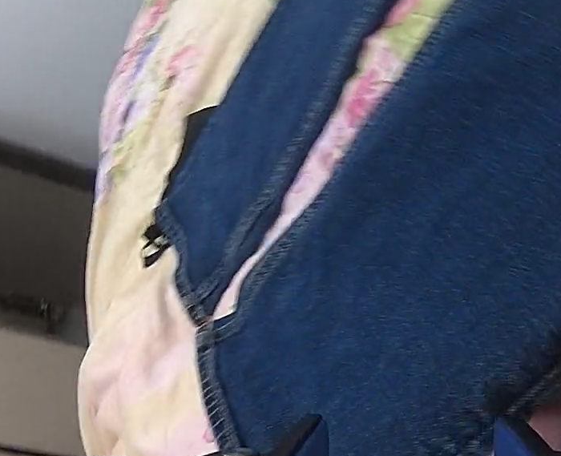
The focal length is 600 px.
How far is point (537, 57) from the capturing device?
199 millimetres

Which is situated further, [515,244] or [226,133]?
[226,133]

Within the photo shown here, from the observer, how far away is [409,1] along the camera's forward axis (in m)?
0.299

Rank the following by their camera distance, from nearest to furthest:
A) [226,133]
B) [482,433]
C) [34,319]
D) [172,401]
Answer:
[482,433]
[172,401]
[226,133]
[34,319]

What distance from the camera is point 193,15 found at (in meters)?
0.674

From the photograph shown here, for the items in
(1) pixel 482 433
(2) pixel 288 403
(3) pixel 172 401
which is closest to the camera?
(1) pixel 482 433

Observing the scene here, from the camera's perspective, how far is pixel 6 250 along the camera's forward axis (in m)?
2.270

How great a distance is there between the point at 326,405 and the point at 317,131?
0.171 metres

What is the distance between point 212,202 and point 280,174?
86 mm

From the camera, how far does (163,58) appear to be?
0.717 meters

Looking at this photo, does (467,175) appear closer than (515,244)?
No

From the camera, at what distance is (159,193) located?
0.546 m

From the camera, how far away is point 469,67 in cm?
22.9

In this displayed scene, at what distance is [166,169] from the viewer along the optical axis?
1.807ft

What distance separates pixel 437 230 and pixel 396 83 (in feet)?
0.293

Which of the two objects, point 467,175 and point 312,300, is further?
point 312,300

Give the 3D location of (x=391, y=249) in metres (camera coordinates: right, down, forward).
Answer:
(0.043, 0.008, 0.231)

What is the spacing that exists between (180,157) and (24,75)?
5.845 feet

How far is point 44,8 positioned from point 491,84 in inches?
79.89

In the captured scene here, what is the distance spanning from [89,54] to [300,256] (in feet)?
6.513

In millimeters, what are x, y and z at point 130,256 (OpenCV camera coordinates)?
(-145, 25, 560)

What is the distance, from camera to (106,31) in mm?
1990

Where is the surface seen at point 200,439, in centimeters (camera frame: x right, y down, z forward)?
(-4.7, 11.5, 31.6)
